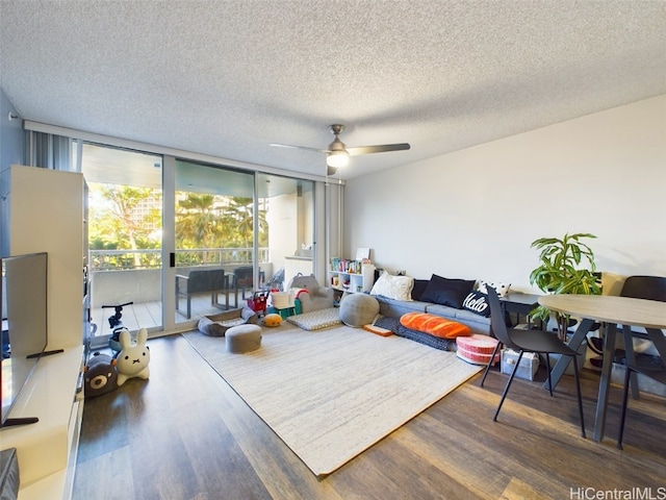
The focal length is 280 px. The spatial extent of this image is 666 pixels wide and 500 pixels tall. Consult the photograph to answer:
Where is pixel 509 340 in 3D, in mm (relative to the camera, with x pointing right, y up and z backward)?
(1272, -649, -2008)

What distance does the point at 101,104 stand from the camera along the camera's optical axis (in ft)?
8.36

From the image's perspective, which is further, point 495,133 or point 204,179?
point 204,179

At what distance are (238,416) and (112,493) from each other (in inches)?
29.7

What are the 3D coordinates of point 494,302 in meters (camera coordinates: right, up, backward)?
(1.20, -0.39, -2.06)

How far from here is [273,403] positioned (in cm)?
216

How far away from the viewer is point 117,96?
7.89 feet

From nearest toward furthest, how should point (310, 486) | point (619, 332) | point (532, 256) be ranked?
point (310, 486) < point (619, 332) < point (532, 256)

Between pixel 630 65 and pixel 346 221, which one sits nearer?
pixel 630 65

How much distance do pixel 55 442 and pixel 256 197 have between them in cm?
374

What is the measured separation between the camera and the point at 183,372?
269 cm

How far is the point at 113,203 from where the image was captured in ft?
11.6

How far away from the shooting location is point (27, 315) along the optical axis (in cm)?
171

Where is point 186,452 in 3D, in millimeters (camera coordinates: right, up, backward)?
(-886, -1227, -1688)

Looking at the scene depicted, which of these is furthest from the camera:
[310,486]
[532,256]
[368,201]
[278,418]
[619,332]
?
[368,201]

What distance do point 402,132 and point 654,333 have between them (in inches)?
107

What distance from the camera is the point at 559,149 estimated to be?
3057 mm

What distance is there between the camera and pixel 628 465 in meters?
1.56

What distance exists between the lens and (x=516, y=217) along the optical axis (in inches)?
134

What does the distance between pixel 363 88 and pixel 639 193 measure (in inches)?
108

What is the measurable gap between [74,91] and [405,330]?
4.09m

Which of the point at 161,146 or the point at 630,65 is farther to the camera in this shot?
the point at 161,146

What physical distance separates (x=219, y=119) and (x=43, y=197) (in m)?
1.58
